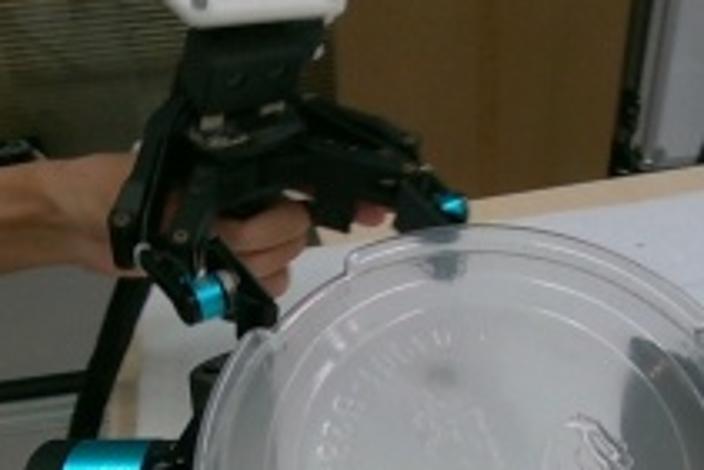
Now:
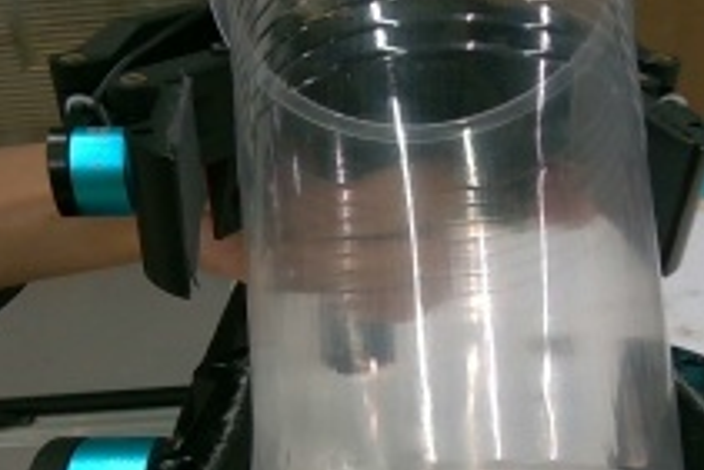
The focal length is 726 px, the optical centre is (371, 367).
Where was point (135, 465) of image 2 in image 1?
on the gripper
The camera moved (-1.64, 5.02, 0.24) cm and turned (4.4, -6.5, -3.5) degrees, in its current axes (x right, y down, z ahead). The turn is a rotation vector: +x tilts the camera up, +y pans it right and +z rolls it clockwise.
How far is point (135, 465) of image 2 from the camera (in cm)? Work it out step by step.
Match in image 1: it moves with the camera, so can't triangulate
Depth by eye ≈ 8.1 cm
